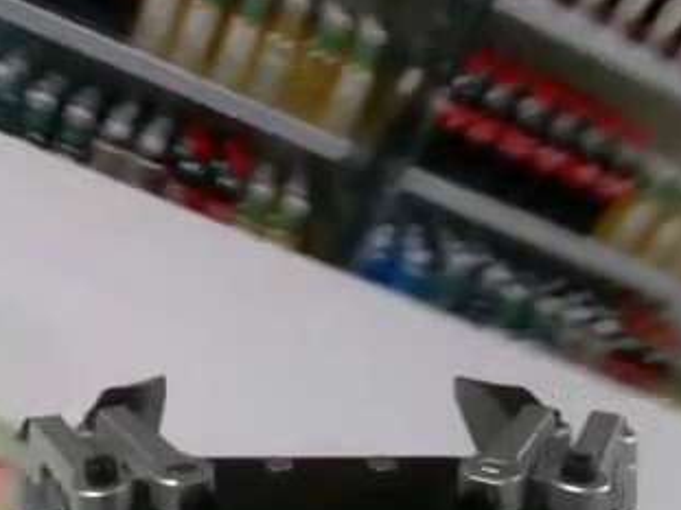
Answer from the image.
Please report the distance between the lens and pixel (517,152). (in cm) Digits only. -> 138
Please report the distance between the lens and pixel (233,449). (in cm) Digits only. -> 39
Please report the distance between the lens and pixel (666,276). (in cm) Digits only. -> 150
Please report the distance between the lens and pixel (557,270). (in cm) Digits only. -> 169
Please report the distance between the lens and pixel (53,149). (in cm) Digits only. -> 127
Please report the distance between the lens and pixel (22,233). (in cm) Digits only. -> 46
